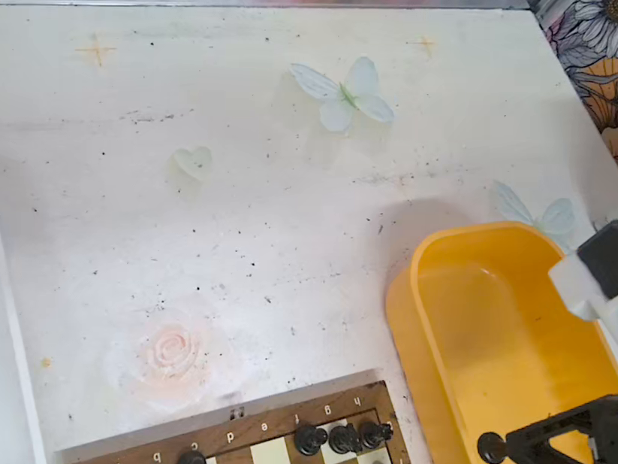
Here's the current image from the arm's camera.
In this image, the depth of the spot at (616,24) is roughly 711 millimeters.
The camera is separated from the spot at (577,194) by 607 millimeters.
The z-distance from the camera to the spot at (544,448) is 318 millimeters.
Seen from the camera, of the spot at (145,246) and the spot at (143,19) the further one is the spot at (143,19).
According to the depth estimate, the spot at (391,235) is 489 millimeters from the camera.
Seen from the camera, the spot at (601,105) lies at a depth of 742 millimeters.
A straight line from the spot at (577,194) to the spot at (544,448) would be 368 millimeters long.
